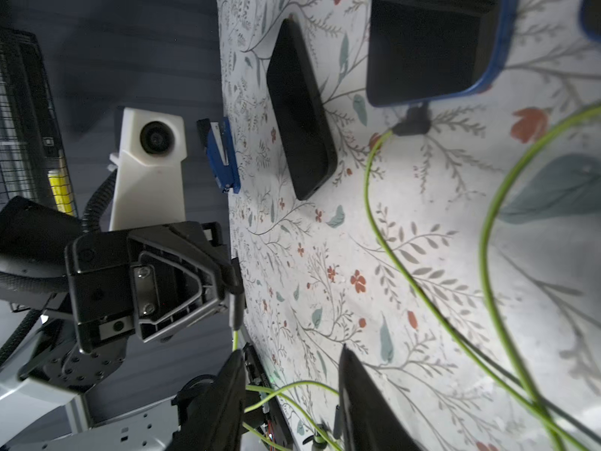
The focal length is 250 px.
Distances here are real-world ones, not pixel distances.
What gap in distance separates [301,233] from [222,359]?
62.4cm

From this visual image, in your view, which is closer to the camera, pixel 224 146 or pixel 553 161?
pixel 553 161

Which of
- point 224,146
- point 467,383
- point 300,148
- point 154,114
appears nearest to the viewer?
point 467,383

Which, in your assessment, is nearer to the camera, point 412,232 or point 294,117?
point 412,232

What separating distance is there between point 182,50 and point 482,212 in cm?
63.4

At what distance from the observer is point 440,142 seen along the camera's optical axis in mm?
123

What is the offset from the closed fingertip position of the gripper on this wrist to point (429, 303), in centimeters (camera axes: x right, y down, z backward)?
(7.0, -1.1, -4.1)

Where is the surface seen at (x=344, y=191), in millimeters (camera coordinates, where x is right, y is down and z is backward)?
(33, -24, -193)

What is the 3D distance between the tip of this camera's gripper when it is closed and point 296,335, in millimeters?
224

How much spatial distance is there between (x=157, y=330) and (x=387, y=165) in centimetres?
16.4

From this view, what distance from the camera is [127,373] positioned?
24.50 inches

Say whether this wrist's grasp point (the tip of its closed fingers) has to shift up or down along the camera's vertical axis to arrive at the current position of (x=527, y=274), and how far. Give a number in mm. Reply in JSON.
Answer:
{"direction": "up", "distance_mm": 32}

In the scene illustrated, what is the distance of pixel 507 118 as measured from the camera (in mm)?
99

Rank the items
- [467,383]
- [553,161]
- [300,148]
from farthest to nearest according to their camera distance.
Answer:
[300,148]
[467,383]
[553,161]

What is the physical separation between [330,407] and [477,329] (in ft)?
0.61

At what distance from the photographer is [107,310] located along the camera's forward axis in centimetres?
14.9

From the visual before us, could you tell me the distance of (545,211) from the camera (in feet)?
0.30

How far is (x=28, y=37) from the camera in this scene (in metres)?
0.32

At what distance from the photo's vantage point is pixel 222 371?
8.1 centimetres

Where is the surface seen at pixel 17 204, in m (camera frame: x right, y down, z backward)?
(-0.209, -0.014, -0.180)

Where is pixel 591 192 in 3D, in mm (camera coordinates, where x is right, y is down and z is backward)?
(92, -10, -82)

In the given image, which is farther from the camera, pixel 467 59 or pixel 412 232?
pixel 412 232

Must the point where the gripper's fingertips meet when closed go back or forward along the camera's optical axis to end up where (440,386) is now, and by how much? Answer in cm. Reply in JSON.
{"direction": "forward", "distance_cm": 4.2}

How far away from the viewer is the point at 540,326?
0.318ft

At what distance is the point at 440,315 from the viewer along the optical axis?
133 millimetres

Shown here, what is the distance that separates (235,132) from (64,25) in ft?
1.18
